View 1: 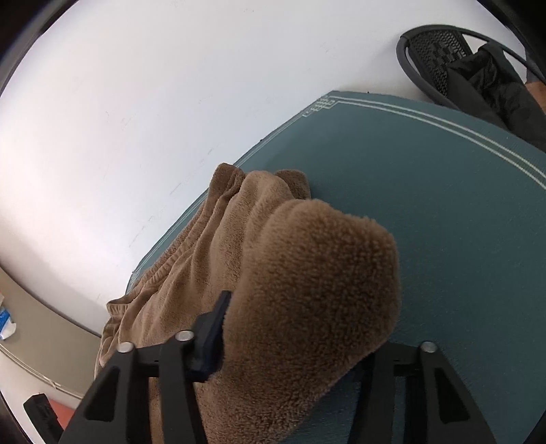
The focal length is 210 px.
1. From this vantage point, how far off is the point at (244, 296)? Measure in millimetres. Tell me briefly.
Estimated at 74mm.
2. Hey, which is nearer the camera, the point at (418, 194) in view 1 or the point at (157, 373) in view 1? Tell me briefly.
The closer one is the point at (157, 373) in view 1.
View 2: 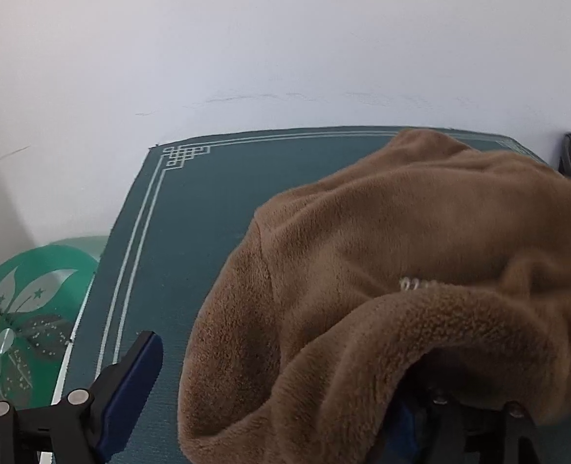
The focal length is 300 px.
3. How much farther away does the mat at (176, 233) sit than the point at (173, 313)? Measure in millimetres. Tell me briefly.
Something like 68mm.
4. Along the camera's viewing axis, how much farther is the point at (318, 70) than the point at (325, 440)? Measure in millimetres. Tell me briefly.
I'd say 393mm.
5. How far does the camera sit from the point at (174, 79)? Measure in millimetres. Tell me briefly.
I'd say 418mm.
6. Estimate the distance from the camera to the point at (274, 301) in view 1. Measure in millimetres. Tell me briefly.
I'd say 69mm.
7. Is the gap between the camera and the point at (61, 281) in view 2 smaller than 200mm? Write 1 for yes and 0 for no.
0
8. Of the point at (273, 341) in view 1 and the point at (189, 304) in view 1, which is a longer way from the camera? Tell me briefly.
The point at (189, 304) in view 1 is deeper.
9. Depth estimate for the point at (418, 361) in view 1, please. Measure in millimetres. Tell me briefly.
About 60mm from the camera.
